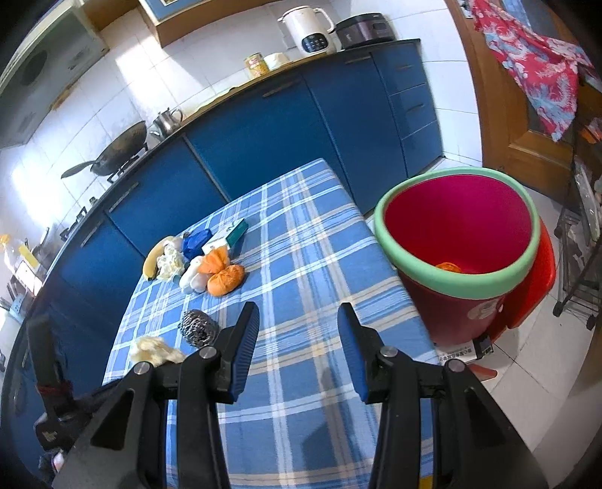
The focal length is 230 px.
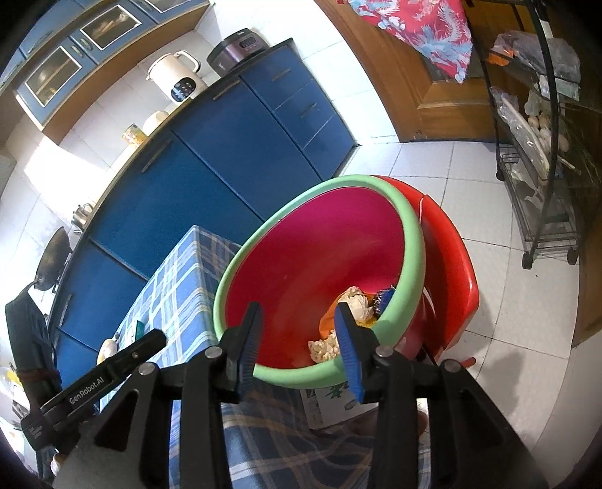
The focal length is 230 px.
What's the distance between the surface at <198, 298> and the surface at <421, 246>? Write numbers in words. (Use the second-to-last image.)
Sixteen inches.
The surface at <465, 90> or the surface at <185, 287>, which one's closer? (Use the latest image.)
The surface at <185, 287>.
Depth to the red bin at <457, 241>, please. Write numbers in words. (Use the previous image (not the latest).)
Fifteen inches.
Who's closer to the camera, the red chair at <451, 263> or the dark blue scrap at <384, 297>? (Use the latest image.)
The red chair.
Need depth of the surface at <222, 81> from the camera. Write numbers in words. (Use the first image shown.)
Thirty-seven inches.
